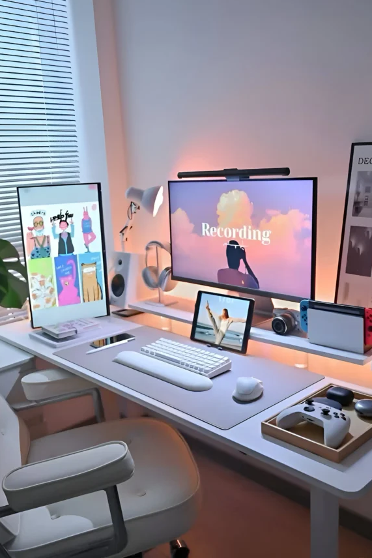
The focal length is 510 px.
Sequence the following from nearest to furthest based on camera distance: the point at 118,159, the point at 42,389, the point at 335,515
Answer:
the point at 335,515, the point at 42,389, the point at 118,159

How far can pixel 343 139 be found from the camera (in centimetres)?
165

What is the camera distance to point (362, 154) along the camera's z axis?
1573 mm

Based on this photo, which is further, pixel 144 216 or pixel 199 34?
pixel 144 216

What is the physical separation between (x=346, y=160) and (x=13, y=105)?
154 cm

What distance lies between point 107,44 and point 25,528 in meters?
2.05

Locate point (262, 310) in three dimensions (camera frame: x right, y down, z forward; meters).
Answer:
(0.28, 0.11, 1.83)

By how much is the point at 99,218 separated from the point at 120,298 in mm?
359

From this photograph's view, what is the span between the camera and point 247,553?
1703mm

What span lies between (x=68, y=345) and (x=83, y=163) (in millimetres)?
1101

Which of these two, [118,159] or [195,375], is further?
[118,159]

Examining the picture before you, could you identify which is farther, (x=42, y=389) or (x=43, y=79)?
(x=43, y=79)

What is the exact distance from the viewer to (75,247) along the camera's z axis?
82.7 inches

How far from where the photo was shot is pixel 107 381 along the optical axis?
1538 millimetres

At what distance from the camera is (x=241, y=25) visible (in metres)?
1.86

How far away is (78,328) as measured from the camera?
1986mm

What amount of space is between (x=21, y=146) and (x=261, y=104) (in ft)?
3.85

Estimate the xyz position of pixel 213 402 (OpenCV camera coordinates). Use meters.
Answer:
(0.07, 0.33, 1.36)

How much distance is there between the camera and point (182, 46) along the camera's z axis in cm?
210

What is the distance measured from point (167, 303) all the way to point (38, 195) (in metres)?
0.67

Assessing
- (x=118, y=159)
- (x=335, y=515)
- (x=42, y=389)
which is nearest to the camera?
(x=335, y=515)

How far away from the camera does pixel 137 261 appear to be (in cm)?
219

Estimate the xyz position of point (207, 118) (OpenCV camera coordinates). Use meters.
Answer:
(0.09, -0.65, 2.07)
